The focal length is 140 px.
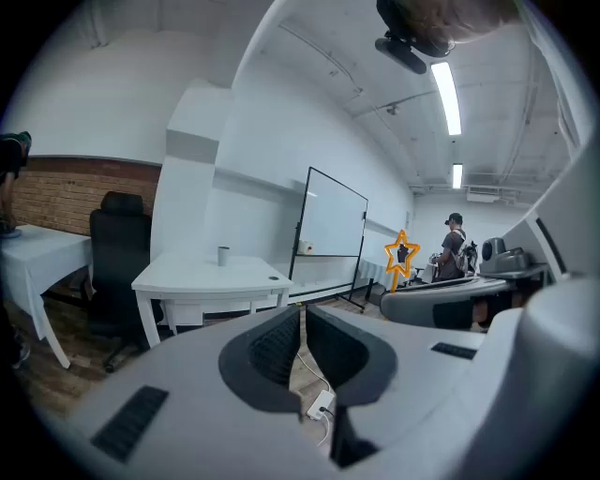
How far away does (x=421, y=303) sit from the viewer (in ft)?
0.258

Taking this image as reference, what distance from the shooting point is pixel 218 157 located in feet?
3.159

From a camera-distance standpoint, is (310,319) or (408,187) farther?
(408,187)

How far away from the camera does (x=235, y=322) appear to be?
7.5 centimetres

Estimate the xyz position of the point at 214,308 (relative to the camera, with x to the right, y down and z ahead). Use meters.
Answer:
(-0.874, 0.711, 1.204)

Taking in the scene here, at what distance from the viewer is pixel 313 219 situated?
4.609 ft

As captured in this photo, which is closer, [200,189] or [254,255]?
[200,189]

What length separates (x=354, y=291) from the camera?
2.621 metres

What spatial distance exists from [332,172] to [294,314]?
1891mm

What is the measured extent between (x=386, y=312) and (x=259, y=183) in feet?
4.822

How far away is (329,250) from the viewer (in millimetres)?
1605

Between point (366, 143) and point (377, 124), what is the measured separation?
1.353 ft

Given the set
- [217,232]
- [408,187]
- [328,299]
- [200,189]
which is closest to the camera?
[200,189]

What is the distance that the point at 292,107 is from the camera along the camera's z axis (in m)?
1.255

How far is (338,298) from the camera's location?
2238 millimetres

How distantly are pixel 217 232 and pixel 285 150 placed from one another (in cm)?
104.1

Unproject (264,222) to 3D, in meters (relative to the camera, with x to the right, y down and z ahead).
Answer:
(-0.378, -0.162, 1.436)
